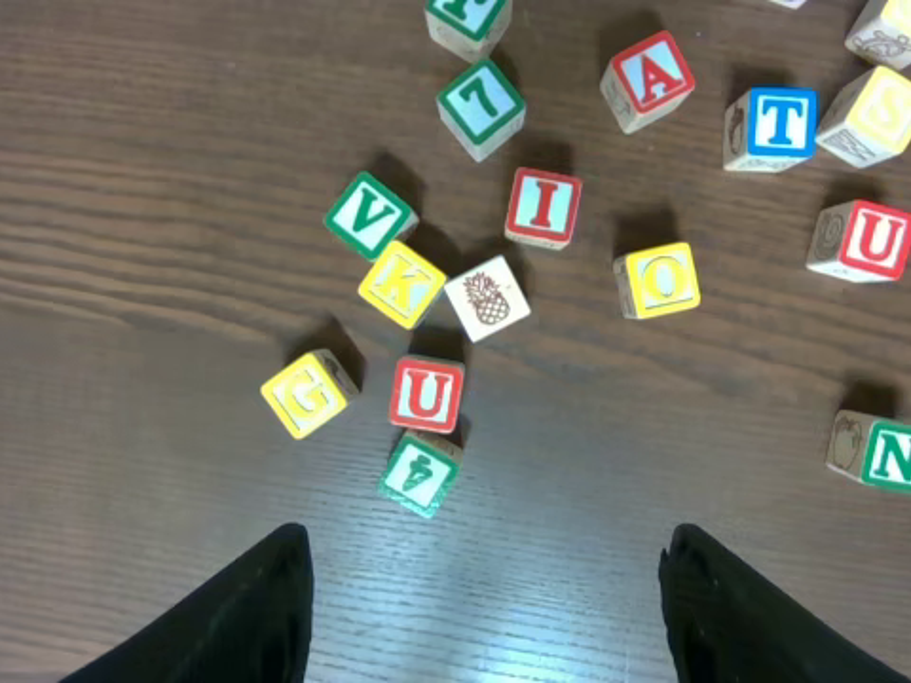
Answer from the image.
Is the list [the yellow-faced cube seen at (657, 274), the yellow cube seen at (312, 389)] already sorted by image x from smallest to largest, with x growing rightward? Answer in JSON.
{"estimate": "no"}
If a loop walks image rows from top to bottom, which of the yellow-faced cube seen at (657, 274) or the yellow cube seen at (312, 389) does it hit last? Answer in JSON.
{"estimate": "the yellow cube"}
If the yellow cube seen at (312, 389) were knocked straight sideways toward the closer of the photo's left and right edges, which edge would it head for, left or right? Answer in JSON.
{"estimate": "left"}
